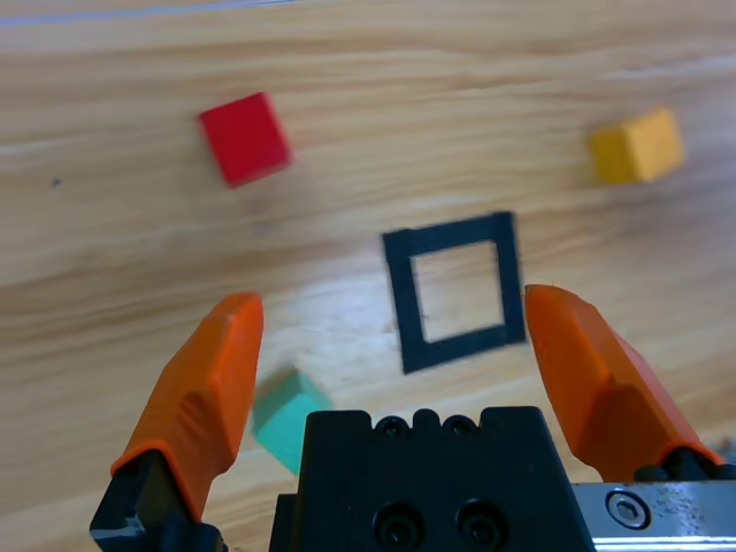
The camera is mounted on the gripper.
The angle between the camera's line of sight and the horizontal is 76 degrees.
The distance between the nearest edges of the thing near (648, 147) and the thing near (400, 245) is 73 millimetres.
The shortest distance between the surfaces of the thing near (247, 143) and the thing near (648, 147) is 221 millimetres.
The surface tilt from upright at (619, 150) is 3 degrees.
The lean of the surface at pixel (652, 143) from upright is 90 degrees.
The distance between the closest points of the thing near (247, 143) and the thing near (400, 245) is 83 millimetres.
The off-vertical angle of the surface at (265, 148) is 90 degrees.
